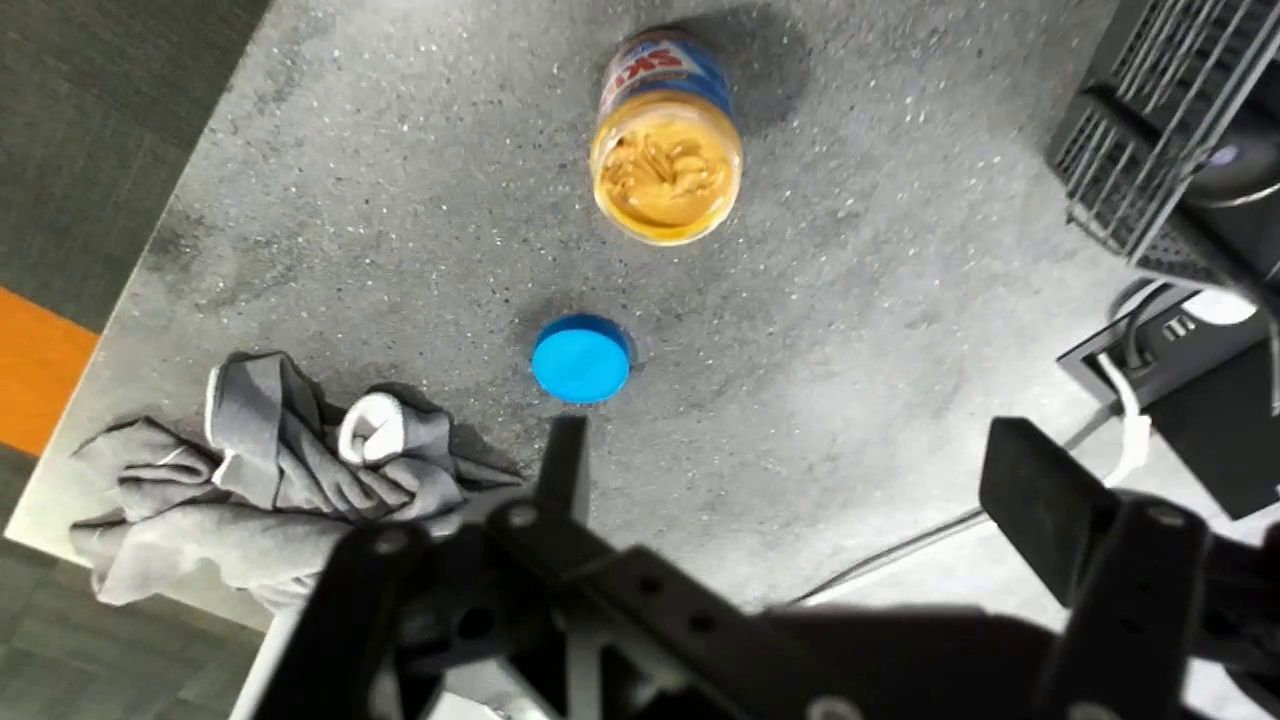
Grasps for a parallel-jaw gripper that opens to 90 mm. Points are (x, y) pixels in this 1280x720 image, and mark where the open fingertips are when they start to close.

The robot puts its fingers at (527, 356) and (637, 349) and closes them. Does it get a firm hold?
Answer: Yes

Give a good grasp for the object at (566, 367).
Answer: [[522, 347], [640, 358]]

